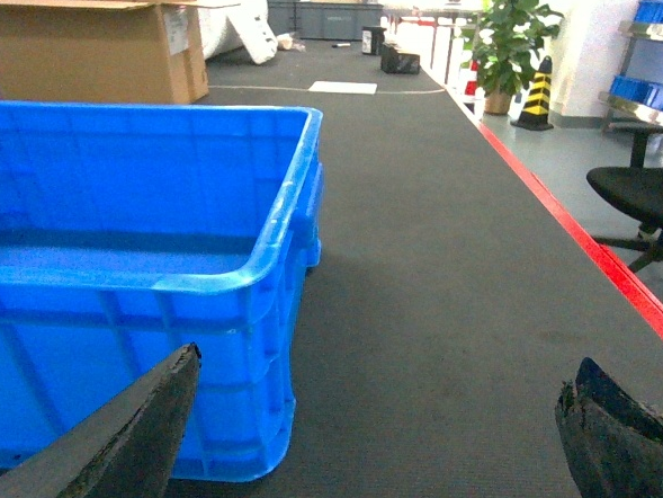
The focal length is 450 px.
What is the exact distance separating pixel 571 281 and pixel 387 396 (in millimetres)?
290

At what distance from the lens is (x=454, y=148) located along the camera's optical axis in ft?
3.140

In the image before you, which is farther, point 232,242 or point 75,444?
point 232,242

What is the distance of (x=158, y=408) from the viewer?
83 mm

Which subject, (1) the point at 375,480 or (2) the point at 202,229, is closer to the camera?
(1) the point at 375,480

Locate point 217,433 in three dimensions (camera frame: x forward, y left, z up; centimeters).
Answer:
(27.6, 7.0, -11.4)

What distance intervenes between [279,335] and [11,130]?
44.0cm

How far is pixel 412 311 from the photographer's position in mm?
461

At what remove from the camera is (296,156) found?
36.3 centimetres

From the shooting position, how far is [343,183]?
0.782m

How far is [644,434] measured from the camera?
2.92 inches

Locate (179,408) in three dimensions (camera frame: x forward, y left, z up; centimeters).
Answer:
(9.2, 3.1, -3.3)

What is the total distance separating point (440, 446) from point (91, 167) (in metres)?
0.471

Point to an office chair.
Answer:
(643, 196)

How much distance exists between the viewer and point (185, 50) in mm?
1227

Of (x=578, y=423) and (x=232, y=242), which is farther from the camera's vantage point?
(x=232, y=242)

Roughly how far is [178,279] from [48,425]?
14.6 centimetres

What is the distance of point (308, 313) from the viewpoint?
45.5cm
